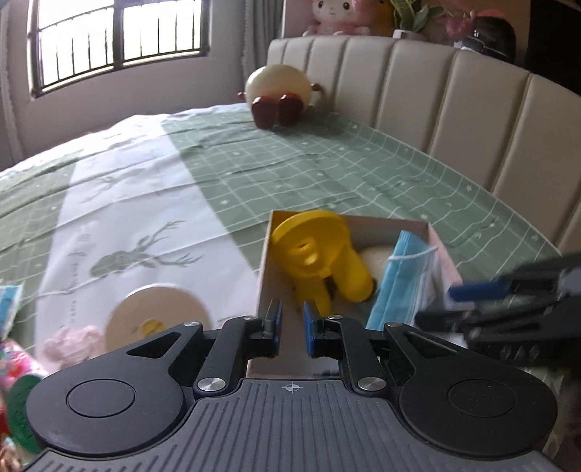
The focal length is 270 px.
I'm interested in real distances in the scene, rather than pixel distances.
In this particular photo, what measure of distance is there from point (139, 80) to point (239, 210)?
1798 mm

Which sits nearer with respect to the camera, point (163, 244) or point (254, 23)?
point (163, 244)

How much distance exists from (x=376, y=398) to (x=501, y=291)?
0.184 meters

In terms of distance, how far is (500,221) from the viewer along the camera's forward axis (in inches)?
17.43

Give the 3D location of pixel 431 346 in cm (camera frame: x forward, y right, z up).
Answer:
(7.6, 4.6, -3.5)

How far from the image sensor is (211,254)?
336 millimetres

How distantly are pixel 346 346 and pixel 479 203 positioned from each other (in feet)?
1.870

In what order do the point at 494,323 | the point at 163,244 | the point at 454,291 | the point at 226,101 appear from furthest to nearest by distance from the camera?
the point at 226,101
the point at 163,244
the point at 454,291
the point at 494,323

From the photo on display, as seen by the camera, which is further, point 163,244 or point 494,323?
point 163,244

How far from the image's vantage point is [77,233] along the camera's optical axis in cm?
35.1

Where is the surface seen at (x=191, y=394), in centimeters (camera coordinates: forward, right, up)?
(5.7, -2.5, -3.9)

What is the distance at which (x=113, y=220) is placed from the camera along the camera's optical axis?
0.383 m

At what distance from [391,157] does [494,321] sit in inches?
24.08

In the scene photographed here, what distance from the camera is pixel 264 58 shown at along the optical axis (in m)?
1.652

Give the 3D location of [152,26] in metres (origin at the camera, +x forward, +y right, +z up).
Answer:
(1.290, -1.002, 1.532)

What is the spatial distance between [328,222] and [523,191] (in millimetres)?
452

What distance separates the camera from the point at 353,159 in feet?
1.975

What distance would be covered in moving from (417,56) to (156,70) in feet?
5.799

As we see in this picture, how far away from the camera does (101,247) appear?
33.1cm

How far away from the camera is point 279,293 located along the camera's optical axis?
0.857 feet

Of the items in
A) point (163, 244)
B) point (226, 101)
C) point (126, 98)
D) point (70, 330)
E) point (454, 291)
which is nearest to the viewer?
point (454, 291)

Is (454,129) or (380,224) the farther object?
(454,129)

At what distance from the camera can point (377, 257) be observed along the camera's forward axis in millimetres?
291
